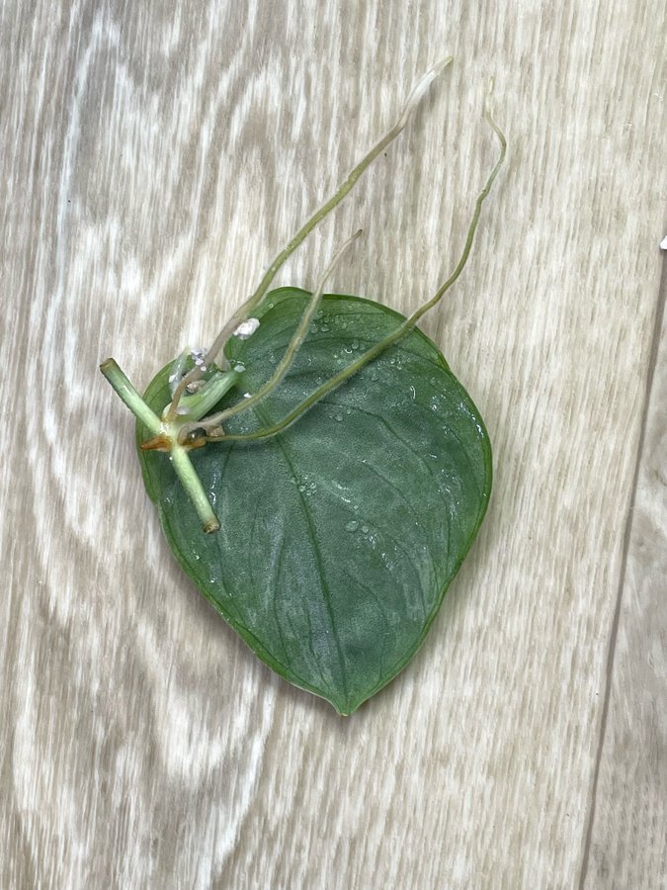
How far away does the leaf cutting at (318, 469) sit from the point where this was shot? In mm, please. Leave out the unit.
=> 290
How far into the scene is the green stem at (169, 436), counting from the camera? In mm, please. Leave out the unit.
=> 282
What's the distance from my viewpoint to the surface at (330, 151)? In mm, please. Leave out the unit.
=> 300
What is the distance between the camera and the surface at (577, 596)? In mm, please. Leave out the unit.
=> 302
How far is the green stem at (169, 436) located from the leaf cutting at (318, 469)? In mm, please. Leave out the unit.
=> 33
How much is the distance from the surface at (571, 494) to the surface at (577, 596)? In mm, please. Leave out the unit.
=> 23
